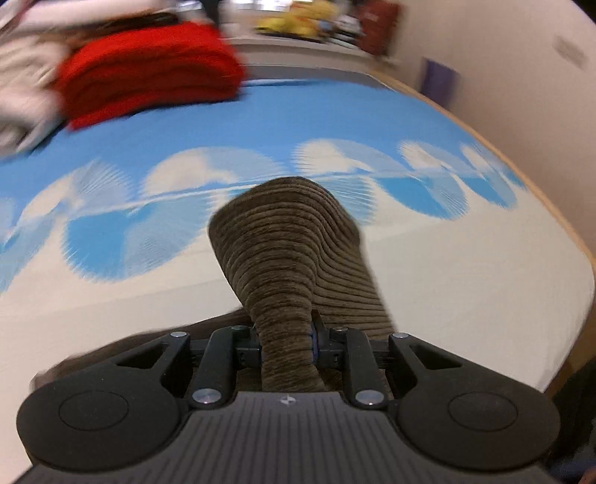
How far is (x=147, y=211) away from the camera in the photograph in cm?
39.9

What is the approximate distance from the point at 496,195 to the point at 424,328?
51.1 centimetres

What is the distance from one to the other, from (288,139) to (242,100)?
304 millimetres

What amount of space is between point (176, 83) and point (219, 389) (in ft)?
2.745

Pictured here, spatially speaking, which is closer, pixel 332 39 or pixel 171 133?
pixel 171 133

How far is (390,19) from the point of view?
1.000 metres

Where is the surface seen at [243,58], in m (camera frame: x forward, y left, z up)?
(1.042, 0.238, 0.879)

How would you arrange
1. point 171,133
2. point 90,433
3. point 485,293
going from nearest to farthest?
1. point 90,433
2. point 485,293
3. point 171,133

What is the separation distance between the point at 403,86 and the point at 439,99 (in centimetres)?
21.7

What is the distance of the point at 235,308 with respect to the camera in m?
0.311

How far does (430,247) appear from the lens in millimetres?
424

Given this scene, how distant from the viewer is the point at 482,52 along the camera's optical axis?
2.869 ft

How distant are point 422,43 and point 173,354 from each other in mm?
1690

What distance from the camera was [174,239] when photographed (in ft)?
1.209

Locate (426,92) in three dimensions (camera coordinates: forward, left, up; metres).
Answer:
(1.173, -0.683, 0.823)

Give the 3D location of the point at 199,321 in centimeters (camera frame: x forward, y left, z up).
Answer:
(29.1, 10.7, -8.0)

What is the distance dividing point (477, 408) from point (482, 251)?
1.618ft

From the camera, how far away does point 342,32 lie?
3.857 ft

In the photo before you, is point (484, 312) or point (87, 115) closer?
point (484, 312)

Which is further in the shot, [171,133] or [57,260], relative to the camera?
[171,133]

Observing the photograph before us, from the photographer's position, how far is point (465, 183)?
0.592 metres

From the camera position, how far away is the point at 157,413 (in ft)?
0.162

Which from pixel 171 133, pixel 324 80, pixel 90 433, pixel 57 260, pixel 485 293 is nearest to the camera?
pixel 90 433
